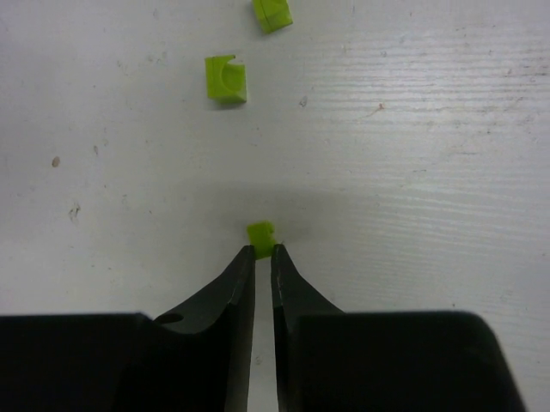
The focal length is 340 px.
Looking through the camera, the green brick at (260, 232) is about 6.1 inches away.
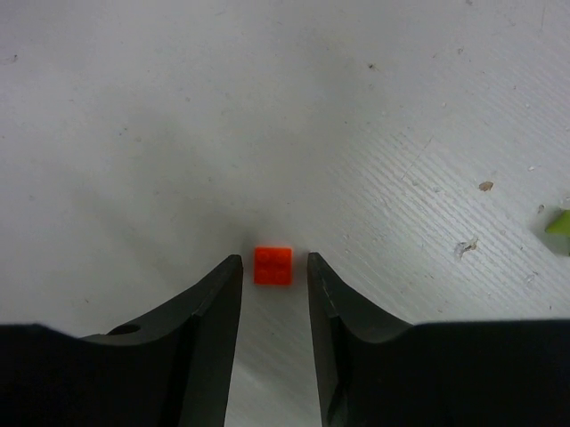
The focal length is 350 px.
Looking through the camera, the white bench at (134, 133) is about 6.2 inches away.
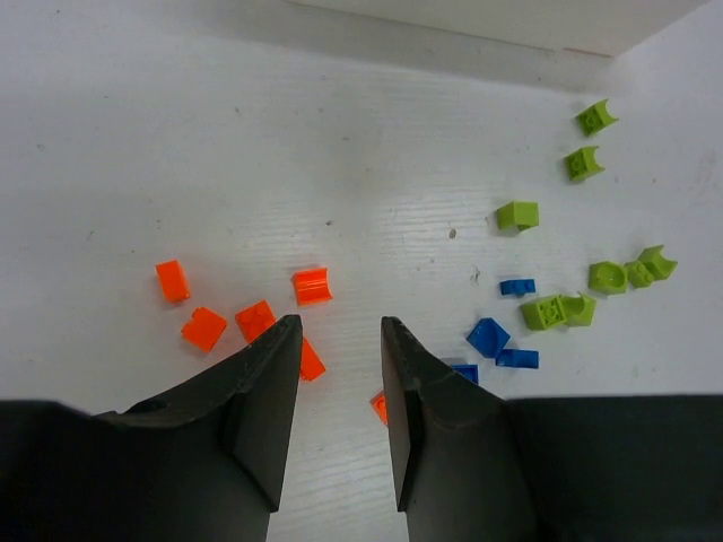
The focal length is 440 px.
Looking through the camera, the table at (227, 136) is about 8.7 inches away.
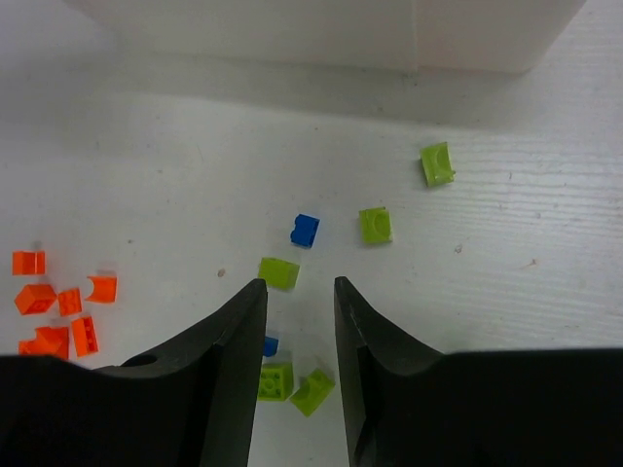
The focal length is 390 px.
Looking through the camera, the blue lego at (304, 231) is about 8.0 inches away.
